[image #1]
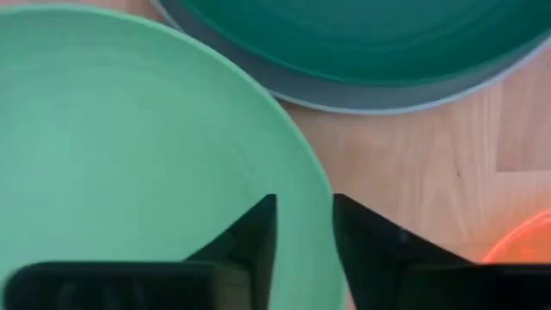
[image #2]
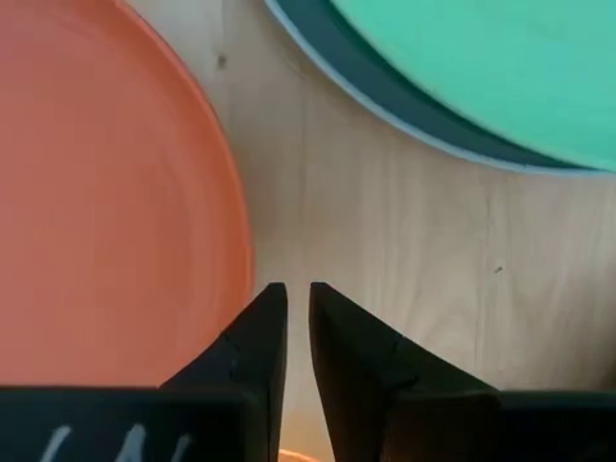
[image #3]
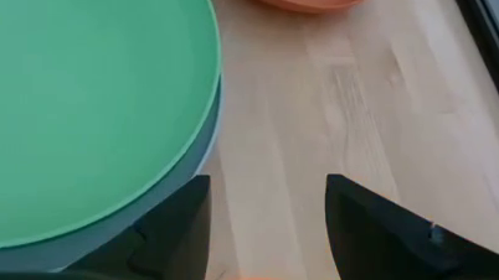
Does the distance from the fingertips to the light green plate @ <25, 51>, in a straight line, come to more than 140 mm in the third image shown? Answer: yes
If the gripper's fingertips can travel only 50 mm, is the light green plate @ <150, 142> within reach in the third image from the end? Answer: no
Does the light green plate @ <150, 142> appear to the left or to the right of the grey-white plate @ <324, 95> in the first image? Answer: left
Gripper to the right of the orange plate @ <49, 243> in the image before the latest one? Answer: yes
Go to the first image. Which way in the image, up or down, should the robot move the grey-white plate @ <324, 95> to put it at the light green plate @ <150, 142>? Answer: down
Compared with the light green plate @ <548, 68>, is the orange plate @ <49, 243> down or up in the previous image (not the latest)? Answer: down
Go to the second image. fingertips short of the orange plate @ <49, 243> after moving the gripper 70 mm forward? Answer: no
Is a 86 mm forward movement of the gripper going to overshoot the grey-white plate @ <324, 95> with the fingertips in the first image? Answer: yes
